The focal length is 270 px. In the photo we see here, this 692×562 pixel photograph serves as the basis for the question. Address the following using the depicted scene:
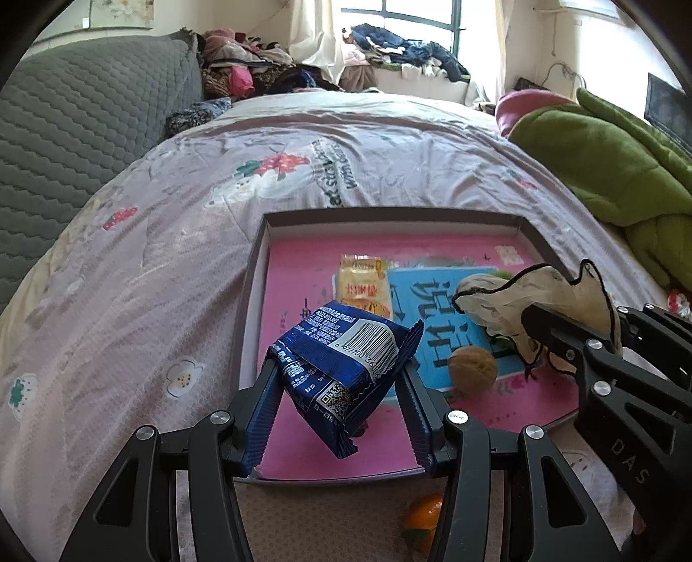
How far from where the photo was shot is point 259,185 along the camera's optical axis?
0.335 meters

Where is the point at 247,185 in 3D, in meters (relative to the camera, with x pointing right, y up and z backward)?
(-0.134, 0.134, -0.336)

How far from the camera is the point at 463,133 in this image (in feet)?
1.885

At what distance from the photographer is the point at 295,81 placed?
51.55 inches

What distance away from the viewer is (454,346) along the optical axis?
181mm

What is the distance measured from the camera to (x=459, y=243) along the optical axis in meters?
0.263

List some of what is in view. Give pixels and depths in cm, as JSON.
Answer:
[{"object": "orange", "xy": [422, 515], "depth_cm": 8.9}, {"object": "tray", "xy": [255, 277], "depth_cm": 20.3}, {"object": "lilac strawberry-print sheet", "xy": [346, 143], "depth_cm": 44.3}, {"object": "blue packet", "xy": [346, 368], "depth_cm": 9.8}]

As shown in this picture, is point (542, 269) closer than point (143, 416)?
Yes

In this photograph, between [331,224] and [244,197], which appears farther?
[244,197]

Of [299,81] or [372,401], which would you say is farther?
[299,81]

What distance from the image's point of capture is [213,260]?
0.237 meters

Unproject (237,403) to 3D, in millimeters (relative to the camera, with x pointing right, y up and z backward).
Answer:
(-37, -42, -80)

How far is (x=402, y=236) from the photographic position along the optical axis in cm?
26.5

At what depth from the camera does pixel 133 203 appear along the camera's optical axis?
1.067 feet

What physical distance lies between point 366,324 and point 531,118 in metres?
0.739

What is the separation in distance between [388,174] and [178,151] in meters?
0.479

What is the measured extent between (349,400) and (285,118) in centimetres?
68.7

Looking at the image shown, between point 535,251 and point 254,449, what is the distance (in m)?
0.317
